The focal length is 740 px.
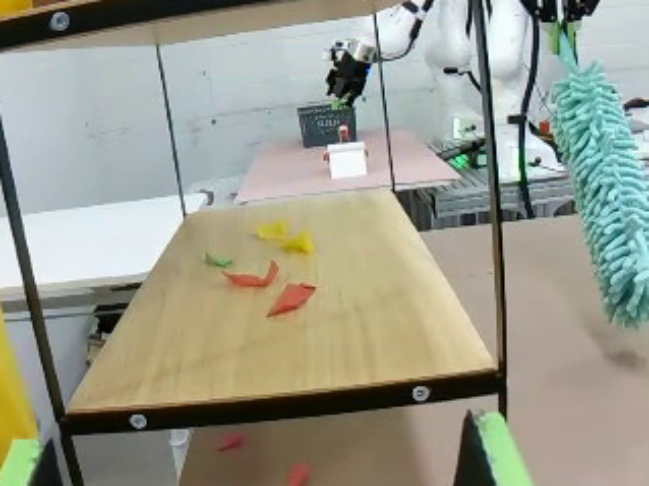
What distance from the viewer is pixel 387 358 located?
1.132ft

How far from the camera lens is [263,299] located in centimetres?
44.2

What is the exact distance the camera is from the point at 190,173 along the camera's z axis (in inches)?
145.10

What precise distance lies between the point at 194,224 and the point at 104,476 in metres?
1.738

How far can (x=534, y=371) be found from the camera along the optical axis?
65.7 centimetres

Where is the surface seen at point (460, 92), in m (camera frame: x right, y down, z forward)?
(0.525, -0.560, 2.728)

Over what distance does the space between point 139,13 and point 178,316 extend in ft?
0.669

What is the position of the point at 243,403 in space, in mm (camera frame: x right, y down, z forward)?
(-35, 71, 319)

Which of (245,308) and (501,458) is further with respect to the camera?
(245,308)

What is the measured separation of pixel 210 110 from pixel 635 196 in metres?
3.125

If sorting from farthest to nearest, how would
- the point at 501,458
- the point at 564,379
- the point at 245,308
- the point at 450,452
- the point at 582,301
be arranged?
the point at 582,301 → the point at 564,379 → the point at 450,452 → the point at 245,308 → the point at 501,458

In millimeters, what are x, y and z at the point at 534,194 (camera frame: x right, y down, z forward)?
(589, -132, 2010)

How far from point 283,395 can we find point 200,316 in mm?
122

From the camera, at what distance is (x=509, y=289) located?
0.859 meters

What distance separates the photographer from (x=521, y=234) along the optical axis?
1053 mm

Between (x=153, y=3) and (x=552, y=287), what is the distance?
2.236 ft

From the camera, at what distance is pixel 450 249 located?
103.4 cm

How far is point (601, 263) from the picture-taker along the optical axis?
0.693 meters

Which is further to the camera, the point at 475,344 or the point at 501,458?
the point at 475,344

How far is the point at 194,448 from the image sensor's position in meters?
0.583

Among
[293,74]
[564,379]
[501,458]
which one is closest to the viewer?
[501,458]

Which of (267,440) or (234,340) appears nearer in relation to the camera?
(234,340)

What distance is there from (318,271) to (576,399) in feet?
0.892
